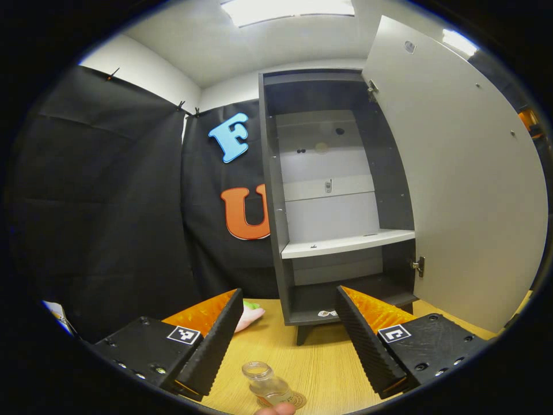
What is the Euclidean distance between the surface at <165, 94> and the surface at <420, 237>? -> roughly 221.8 centimetres
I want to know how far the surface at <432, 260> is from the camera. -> Around 28.4 centimetres.
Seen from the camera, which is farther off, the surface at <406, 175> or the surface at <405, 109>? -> The surface at <406, 175>.
